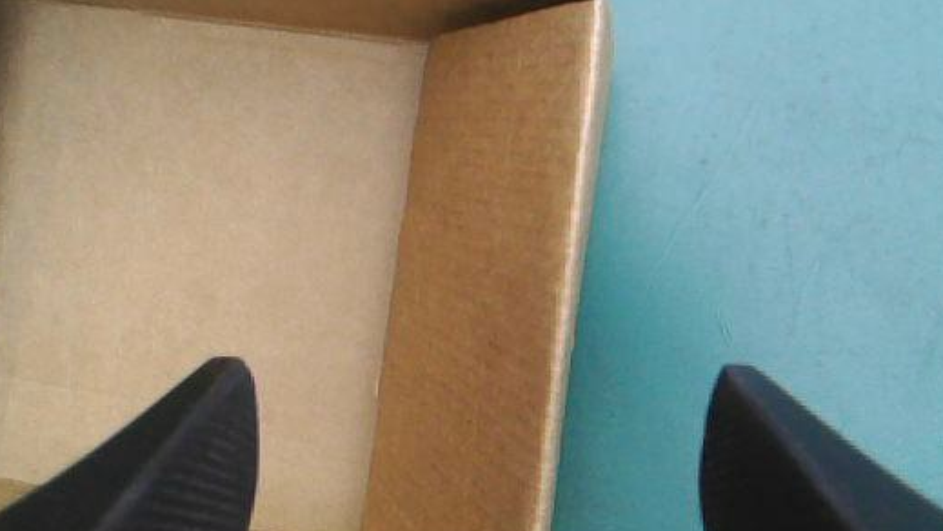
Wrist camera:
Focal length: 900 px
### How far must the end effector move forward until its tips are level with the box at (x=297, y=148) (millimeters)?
The remaining forward travel before the fingers are even with the box at (x=297, y=148) is 200 mm.

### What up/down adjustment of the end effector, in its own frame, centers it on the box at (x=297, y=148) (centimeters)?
The up/down move of the end effector in its own frame that lines it up with the box at (x=297, y=148) is 2.6 cm down.

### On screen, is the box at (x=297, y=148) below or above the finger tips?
The box at (x=297, y=148) appears above the finger tips in the picture.

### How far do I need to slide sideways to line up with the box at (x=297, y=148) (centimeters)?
Taken left-right from the claw, the box at (x=297, y=148) is located 6.4 cm left.

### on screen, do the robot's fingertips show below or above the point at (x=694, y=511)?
The robot's fingertips appear above the point at (x=694, y=511) in the photo.

